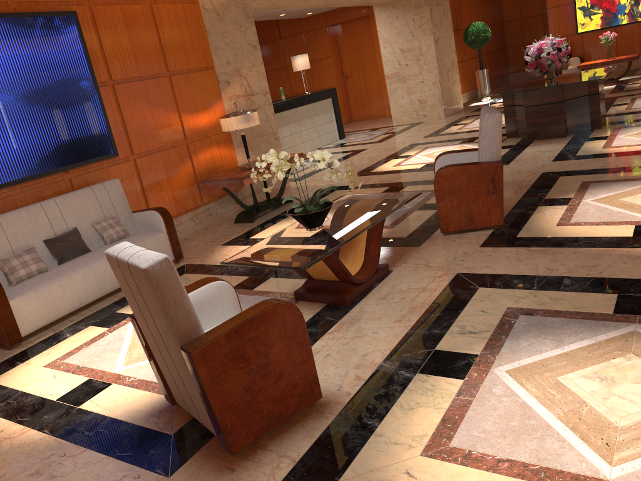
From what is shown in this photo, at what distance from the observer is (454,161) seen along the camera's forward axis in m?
5.12

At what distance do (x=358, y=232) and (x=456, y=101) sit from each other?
1043 centimetres

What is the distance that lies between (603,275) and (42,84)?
194 inches

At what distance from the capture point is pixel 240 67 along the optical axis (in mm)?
7514

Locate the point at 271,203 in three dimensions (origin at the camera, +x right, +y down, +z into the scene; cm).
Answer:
(-61, -19, 691)

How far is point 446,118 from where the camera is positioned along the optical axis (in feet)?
40.5

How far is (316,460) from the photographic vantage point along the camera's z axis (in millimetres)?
2327

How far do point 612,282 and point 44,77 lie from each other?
4.98 metres

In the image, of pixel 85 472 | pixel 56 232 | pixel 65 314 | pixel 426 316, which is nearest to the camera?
pixel 85 472

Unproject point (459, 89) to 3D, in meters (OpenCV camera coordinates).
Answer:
(3.38, -3.13, 13.46)

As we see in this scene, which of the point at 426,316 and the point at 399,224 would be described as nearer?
the point at 426,316

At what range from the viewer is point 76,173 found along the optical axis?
547cm

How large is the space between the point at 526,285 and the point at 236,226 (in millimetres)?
3858

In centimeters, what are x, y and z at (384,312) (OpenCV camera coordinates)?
(41, 60, 355)

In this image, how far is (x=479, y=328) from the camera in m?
3.11

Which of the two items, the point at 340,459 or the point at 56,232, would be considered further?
the point at 56,232

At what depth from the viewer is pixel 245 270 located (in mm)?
4945

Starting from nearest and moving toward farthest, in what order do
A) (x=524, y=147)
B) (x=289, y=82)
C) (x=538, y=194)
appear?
(x=538, y=194) < (x=524, y=147) < (x=289, y=82)

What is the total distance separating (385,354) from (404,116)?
35.0 feet

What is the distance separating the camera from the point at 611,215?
4.41 m

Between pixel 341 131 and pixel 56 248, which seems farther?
pixel 341 131

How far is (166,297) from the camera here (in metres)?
2.25

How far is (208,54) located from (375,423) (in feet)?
18.5
